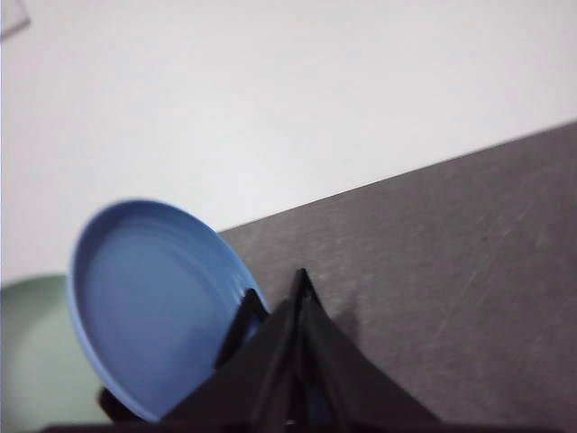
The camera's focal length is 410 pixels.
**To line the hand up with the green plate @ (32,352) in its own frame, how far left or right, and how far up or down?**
left: 241 mm / down: 179 mm

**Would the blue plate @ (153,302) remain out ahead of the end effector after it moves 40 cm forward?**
no

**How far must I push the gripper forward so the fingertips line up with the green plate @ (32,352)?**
approximately 198 mm

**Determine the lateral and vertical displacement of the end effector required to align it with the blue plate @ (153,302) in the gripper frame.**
left: 116 mm / down: 114 mm

